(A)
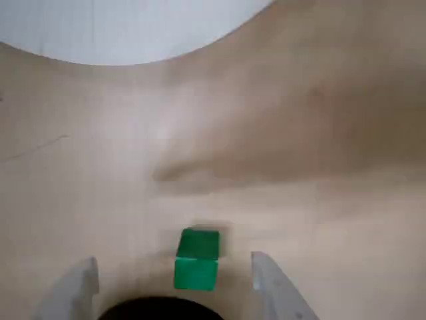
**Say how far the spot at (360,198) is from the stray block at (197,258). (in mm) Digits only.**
92

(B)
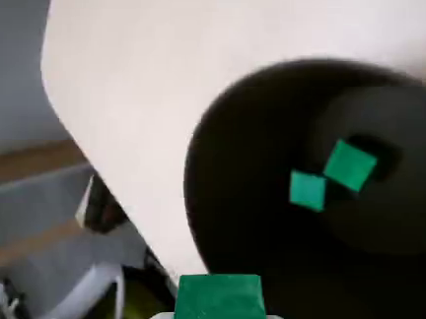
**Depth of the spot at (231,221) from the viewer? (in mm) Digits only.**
197

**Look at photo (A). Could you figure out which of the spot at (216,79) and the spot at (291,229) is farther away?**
spot at (291,229)

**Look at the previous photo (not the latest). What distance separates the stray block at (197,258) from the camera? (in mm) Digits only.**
111

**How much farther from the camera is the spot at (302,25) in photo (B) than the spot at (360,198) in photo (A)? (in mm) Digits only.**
80

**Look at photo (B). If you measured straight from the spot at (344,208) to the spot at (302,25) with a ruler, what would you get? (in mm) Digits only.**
107

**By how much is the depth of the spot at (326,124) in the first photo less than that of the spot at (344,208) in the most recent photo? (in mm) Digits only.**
104

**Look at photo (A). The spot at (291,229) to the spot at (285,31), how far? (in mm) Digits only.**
99

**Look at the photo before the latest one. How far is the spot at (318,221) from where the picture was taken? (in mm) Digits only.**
130

